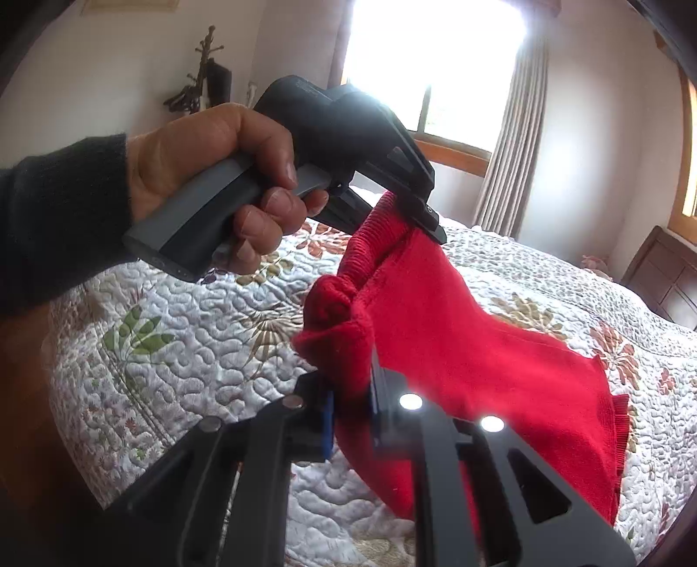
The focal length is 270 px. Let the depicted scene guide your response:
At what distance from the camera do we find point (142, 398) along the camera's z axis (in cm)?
21.9

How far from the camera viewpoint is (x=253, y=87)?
6.493ft

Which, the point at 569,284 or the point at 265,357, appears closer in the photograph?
the point at 265,357

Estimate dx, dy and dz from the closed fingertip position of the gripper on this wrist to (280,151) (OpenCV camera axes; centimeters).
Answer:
(-4.4, -12.0, 1.7)

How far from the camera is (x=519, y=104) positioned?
47.72 inches

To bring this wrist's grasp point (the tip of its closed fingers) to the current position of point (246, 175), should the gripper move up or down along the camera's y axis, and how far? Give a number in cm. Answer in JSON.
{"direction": "up", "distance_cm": 10.6}

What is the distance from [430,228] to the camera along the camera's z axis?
9.57 inches

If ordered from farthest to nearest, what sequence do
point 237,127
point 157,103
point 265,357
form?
point 157,103, point 265,357, point 237,127

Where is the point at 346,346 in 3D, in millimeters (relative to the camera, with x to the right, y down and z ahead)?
(-1, 20, 89)

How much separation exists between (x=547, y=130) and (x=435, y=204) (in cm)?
108.3

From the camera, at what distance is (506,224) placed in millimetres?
1602

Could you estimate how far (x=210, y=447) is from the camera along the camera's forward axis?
0.06 m

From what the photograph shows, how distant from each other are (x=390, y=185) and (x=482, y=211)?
1.82 metres

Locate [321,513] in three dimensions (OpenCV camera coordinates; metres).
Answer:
(-0.024, 0.186, 0.160)

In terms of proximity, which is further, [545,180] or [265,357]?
[545,180]

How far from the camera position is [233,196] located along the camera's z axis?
0.468 feet

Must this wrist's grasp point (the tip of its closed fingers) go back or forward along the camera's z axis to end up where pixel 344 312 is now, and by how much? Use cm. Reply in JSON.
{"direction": "back", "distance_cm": 3.0}

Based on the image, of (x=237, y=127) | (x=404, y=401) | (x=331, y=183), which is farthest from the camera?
(x=331, y=183)

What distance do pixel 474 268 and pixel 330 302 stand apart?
17.68 inches

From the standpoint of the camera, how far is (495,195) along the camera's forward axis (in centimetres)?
157.5

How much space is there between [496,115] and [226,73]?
2084mm

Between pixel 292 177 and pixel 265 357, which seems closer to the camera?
pixel 292 177

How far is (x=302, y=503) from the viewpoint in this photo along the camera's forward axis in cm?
16.6

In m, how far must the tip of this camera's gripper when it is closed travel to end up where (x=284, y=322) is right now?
0.23

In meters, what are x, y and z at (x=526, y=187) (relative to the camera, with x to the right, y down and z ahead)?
(1.188, -0.671, 1.437)

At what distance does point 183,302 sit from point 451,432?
371mm

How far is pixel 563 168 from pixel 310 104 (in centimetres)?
201.0
